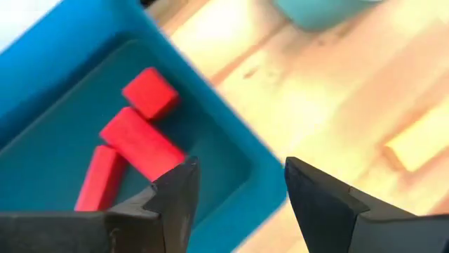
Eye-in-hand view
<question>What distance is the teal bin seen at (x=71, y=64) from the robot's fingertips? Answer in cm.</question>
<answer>16.8 centimeters away.</answer>
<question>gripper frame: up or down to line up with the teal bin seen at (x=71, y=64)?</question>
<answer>Move up.</answer>
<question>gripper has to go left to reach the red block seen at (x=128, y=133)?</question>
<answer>yes</answer>
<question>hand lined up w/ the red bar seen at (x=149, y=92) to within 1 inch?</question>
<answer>no</answer>
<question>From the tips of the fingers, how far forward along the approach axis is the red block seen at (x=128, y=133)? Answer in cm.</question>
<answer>6.1 centimeters ahead.</answer>
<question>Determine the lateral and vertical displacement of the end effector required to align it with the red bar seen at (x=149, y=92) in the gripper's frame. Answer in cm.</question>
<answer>Move the gripper 6.9 centimeters to the left and 2.2 centimeters up.</answer>
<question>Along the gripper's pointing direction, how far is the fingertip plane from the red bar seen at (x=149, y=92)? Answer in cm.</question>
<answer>About 7.4 centimeters, forward only.</answer>
